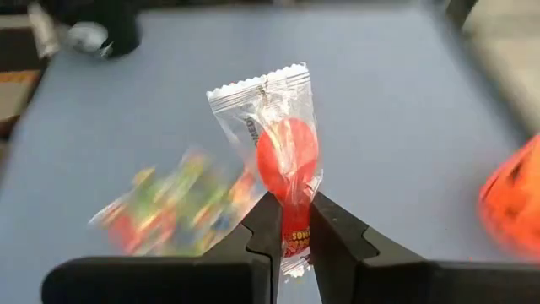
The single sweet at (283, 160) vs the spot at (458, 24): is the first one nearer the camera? Yes
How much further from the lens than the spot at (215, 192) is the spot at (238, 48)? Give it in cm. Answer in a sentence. Along the optical axis, the spot at (238, 48) is offset behind the spot at (215, 192) by 14.4 cm.
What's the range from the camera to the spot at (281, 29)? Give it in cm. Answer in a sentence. The estimated depth of the spot at (281, 29) from the camera is 51.2 cm.
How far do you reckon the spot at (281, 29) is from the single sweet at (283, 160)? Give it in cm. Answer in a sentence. In the real scene, the spot at (281, 29) and the single sweet at (283, 160) are separated by 47.1 cm, point to point.
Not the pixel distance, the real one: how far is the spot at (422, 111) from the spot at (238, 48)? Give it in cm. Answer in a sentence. The vector from the spot at (422, 111) to the spot at (238, 48) has a length of 32.4 cm.
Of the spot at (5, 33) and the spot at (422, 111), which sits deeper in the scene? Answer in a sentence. Of the pair the spot at (5, 33) and the spot at (422, 111), the one farther out is the spot at (5, 33).
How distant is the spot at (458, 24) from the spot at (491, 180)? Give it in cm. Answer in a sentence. The estimated distance from the spot at (458, 24) to the spot at (491, 180) is 34.5 cm.
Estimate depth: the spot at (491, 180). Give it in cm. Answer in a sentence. Looking through the camera, the spot at (491, 180) is about 35.9 cm away.
